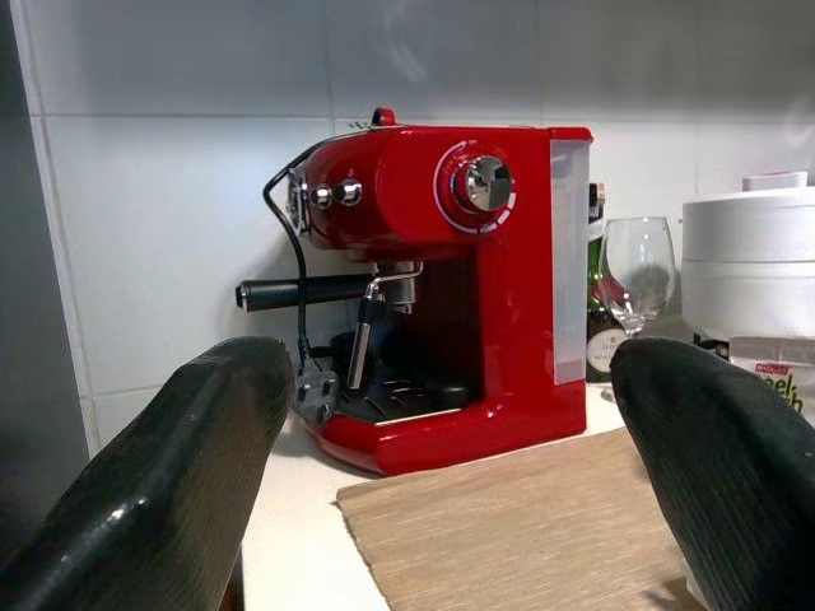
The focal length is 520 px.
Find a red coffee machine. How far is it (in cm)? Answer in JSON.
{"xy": [460, 365], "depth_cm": 47.2}
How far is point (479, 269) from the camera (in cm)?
42.8
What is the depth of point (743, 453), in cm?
6.3
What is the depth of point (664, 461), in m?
0.083
